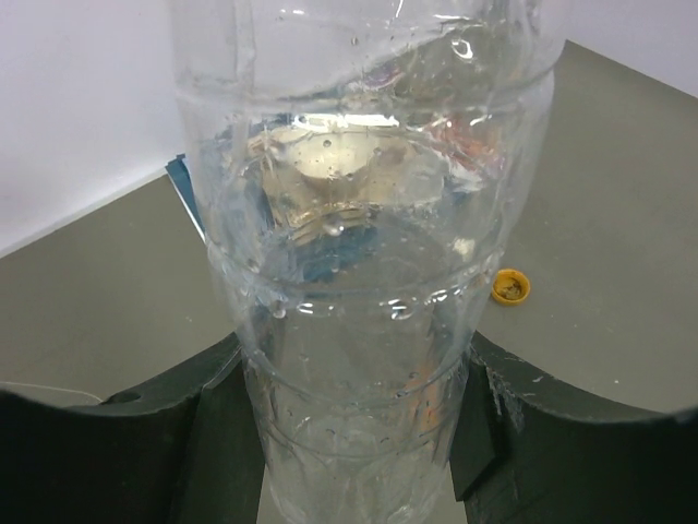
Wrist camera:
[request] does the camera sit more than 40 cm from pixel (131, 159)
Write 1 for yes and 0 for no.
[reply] 1
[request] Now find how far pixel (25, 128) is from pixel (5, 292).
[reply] They're about 19.9 cm apart.
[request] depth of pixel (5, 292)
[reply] It's about 51.4 cm away.
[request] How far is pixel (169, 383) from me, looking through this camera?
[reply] 8.3 cm, roughly.
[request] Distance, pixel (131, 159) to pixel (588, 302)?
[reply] Best guess: 61.8 cm.
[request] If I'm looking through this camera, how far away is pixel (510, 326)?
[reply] The depth is 44.3 cm.
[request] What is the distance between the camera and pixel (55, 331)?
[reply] I'd say 47.7 cm.
